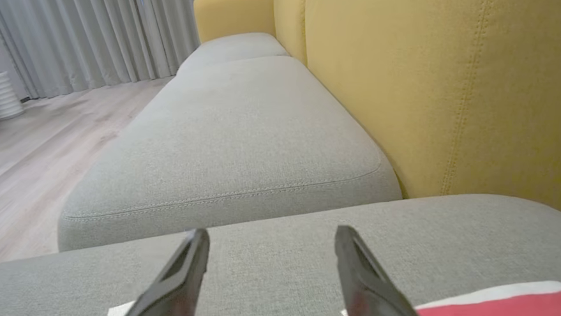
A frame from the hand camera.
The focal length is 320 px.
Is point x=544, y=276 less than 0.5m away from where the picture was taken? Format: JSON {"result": true}
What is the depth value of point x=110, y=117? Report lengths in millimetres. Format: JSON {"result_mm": 2251}
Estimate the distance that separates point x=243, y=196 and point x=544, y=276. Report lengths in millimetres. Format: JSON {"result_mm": 339}
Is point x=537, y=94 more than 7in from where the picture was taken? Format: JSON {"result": true}
